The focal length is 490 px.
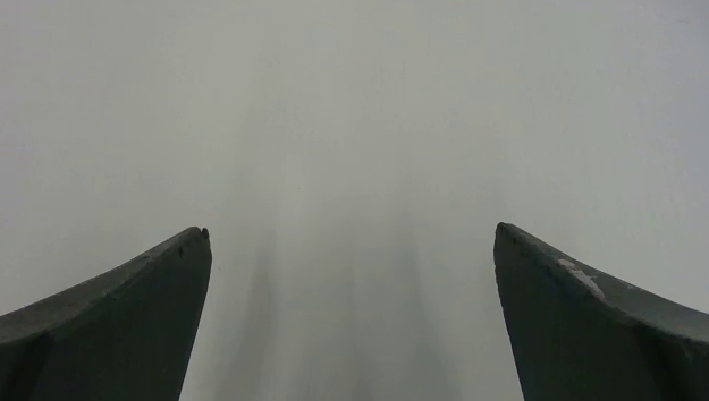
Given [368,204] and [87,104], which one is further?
[87,104]

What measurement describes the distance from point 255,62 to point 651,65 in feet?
0.696

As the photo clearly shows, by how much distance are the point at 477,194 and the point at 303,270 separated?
8.5cm

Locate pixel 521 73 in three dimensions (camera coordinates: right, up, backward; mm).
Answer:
(88, 67, -254)

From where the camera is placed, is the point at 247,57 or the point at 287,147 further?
the point at 247,57

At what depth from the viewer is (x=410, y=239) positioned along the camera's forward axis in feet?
0.698

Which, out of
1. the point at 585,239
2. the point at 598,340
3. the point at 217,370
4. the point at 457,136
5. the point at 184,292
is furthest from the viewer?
the point at 457,136

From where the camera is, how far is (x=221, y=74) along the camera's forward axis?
25.2 cm

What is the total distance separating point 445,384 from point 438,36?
17.8 cm

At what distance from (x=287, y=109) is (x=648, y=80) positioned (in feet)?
0.621

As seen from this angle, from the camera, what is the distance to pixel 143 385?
0.337 feet

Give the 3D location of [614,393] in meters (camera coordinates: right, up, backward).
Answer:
(0.044, -0.033, -0.083)

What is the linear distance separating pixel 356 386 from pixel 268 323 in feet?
0.138

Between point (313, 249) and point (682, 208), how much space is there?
167 mm

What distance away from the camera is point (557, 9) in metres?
0.276

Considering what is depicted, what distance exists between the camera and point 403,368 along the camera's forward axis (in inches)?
7.46

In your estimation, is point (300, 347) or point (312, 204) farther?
point (312, 204)

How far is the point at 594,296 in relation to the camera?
92 mm

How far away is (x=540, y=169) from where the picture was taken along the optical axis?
0.229m

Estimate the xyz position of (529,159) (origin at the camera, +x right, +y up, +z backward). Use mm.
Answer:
(83, 20, -231)

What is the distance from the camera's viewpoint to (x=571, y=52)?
261mm

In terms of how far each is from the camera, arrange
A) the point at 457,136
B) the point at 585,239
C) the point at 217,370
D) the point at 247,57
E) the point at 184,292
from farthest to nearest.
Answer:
the point at 247,57
the point at 457,136
the point at 585,239
the point at 217,370
the point at 184,292

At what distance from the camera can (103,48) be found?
0.850 feet
